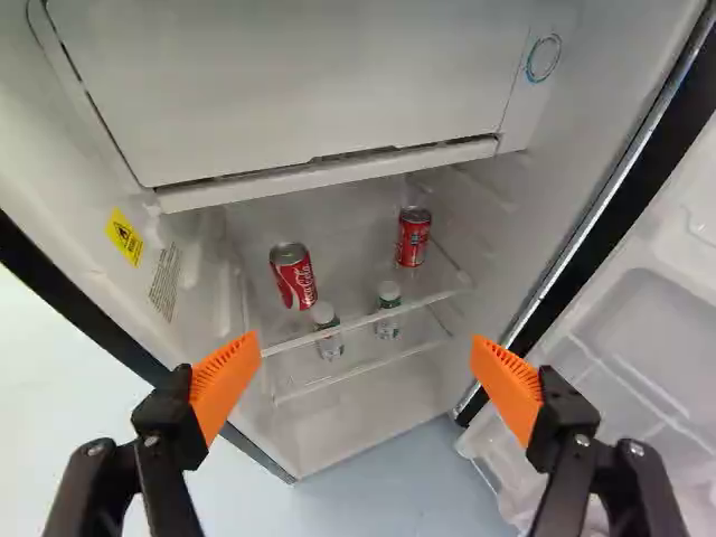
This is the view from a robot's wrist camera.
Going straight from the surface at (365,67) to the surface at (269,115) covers 8.0 centimetres.
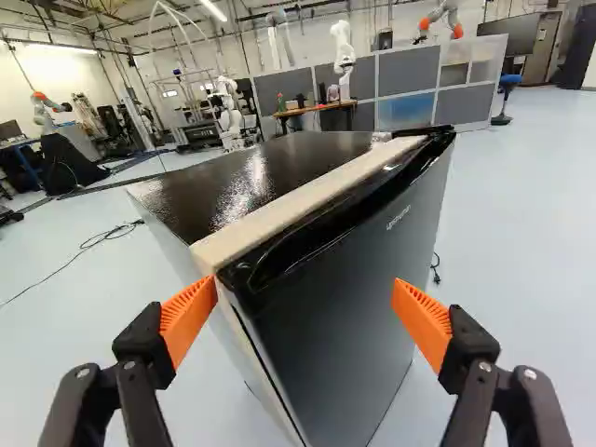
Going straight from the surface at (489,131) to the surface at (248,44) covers 651.1 centimetres.
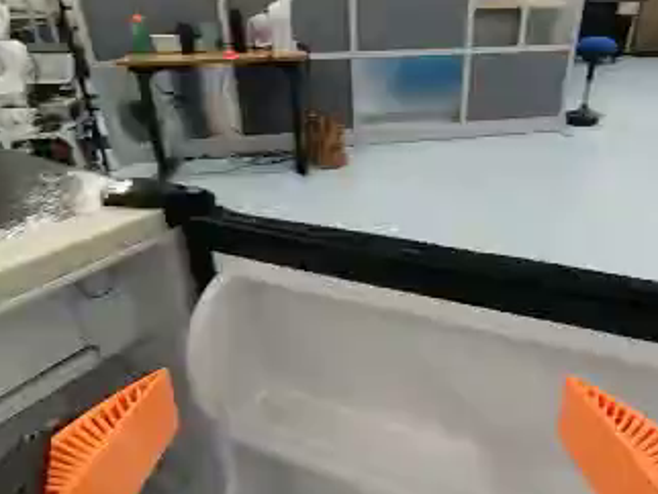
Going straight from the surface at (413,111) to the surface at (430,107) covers 13.5 centimetres.
